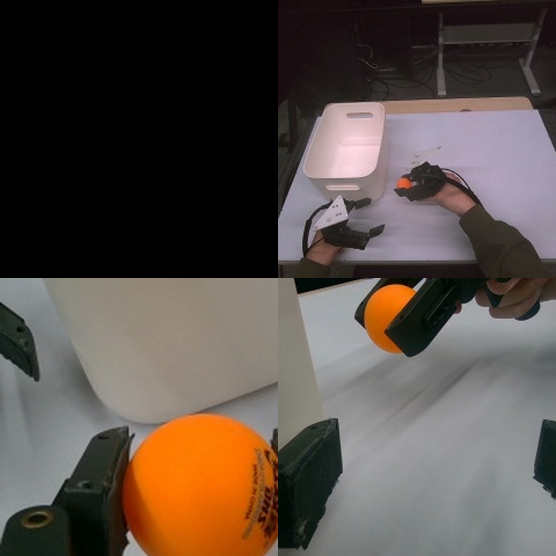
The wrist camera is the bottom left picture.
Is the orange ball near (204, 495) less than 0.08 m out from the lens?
Yes.
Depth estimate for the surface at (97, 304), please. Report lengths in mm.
From where the picture was taken, the surface at (97, 304) is about 127 mm away.
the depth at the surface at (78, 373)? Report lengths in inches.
The distance from the camera to the surface at (78, 373) is 8.9 in.
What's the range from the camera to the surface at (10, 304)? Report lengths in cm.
The distance from the camera to the surface at (10, 304) is 27.9 cm.
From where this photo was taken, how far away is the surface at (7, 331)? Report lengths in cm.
The camera is separated from the surface at (7, 331) by 15.2 cm.
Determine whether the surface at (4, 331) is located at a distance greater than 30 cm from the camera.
No.
